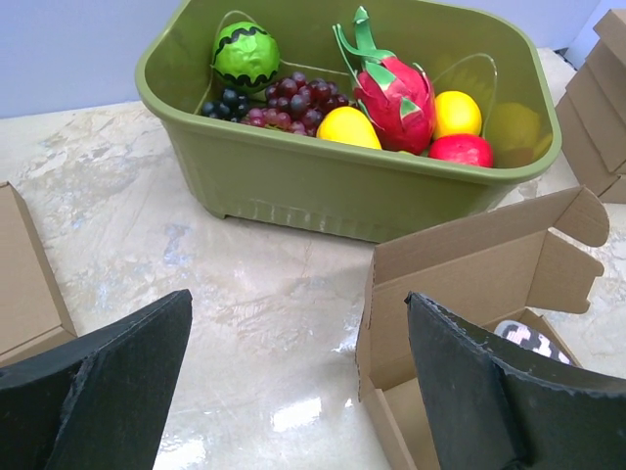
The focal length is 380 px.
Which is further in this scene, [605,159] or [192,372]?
[605,159]

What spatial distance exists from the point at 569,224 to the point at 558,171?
300 mm

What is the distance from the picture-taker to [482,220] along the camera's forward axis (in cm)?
26.7

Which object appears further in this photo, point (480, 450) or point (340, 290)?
point (340, 290)

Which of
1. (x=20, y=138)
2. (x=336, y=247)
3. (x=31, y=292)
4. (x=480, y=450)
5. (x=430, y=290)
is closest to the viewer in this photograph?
(x=480, y=450)

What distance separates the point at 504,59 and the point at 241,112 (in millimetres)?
318

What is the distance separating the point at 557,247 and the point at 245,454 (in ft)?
1.039

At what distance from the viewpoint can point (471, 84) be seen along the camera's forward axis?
49.0 centimetres

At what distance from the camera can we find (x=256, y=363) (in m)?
0.364

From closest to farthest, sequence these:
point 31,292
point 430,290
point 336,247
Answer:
point 430,290 → point 31,292 → point 336,247

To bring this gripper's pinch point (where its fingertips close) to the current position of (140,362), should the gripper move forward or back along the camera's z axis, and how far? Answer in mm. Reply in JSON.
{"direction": "back", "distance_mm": 44}

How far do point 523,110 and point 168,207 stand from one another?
409 millimetres

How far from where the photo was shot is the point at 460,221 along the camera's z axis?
0.257 meters

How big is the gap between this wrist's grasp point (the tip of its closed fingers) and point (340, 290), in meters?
0.270

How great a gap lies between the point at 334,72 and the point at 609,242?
0.428m

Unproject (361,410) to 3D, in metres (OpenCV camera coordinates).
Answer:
(0.039, 0.159, 0.349)

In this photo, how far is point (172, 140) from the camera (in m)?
0.348

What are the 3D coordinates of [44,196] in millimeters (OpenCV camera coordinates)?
(-325, -49, 446)

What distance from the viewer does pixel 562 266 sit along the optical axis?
0.322m

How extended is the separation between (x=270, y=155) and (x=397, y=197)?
119 mm

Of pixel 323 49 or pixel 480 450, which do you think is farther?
pixel 323 49

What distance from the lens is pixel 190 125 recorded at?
1.001 feet

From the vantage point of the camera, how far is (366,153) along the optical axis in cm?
29.9

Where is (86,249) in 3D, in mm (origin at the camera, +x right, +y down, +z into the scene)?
(-255, 12, 414)

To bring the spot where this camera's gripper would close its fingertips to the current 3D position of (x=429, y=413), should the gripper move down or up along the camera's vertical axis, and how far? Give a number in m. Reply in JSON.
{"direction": "down", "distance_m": 0.031}

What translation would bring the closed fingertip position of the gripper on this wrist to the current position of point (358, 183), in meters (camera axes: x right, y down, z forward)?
(0.043, -0.073, 0.190)

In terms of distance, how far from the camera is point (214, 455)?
0.319 meters
